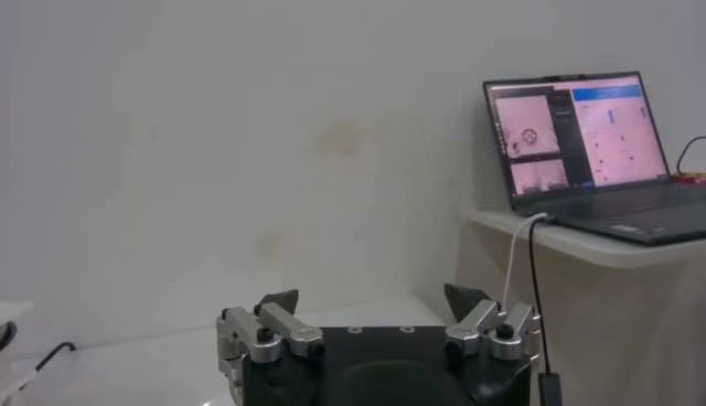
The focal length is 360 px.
1. What's the camera depth reading for the surface at (350, 230)? Roughly is fine.
About 70 cm.
2. Tell me the distance from the viewpoint to the surface at (308, 217). Roughly is fine.
About 69 cm.
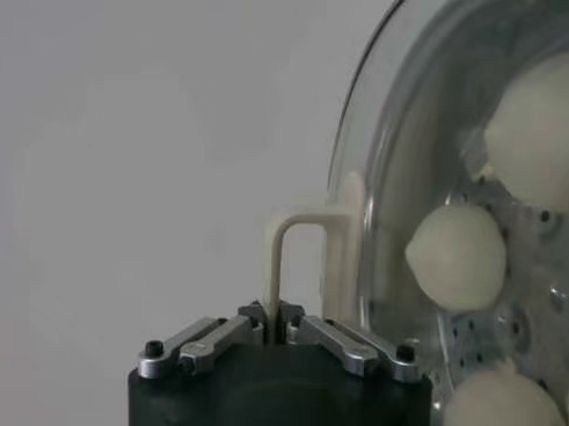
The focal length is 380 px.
3. What's the camera depth reading for the surface at (542, 244)? Roughly is fine.
About 23 cm.
4. Tell me the distance from the viewpoint to the surface at (39, 174). Roughly is fine.
About 48 cm.
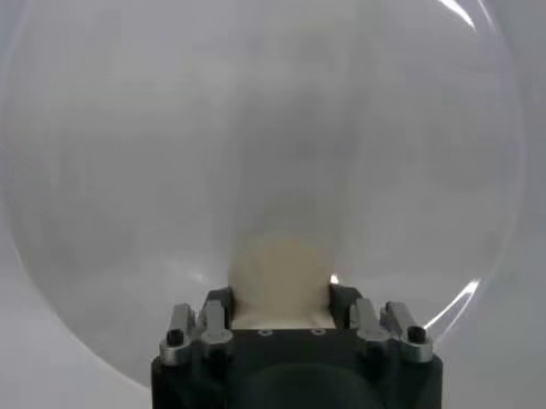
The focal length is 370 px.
5. What's the camera depth reading for the surface at (418, 268)? Roughly is fine.
About 25 cm.
6. Tell me the distance from the viewpoint to the surface at (327, 67). Roughly is fine.
About 23 cm.
